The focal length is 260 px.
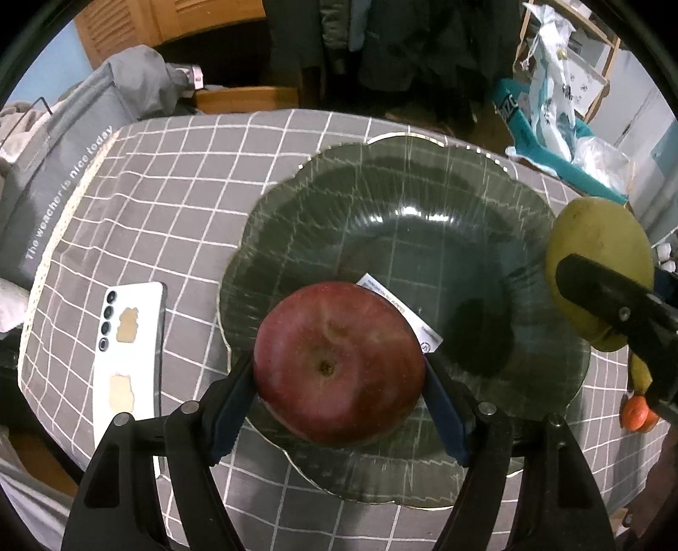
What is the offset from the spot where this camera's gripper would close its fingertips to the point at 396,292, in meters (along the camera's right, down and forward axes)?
(0.043, -0.030, 0.054)

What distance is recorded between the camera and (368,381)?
0.085 m

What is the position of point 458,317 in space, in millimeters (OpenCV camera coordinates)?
(90, 23, 177)

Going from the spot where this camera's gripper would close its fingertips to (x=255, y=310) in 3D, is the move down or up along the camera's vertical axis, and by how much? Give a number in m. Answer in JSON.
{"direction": "up", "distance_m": 0.019}

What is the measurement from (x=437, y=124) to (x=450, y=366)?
68.0cm

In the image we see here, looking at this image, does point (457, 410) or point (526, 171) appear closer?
point (457, 410)

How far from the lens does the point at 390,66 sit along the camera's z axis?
306mm

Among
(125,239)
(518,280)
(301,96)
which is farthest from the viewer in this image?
(301,96)

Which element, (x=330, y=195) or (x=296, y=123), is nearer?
(x=330, y=195)

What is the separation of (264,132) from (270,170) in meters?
0.048

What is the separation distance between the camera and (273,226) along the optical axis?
172 millimetres

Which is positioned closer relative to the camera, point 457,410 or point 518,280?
point 457,410

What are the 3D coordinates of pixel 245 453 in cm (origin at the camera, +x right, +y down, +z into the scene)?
(-6.1, 11.1, 13.9)

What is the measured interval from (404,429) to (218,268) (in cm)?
18.4

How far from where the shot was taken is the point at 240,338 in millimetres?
137

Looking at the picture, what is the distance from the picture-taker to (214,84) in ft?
1.777

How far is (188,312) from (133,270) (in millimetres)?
82

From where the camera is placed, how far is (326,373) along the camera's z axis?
89 millimetres

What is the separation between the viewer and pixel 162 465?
0.127m

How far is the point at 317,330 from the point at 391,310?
0.030m

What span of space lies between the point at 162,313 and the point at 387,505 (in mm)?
220

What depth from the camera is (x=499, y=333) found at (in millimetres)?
168

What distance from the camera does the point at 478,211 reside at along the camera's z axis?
7.02 inches

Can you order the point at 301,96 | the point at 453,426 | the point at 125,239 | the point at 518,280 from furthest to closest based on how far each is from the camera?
the point at 301,96
the point at 125,239
the point at 518,280
the point at 453,426

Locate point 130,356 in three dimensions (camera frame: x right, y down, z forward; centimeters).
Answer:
(-16.2, 5.5, 15.0)

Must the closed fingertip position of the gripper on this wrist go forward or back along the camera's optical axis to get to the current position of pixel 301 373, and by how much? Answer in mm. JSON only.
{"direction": "back", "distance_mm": 42}

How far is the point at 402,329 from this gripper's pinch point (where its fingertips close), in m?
0.048
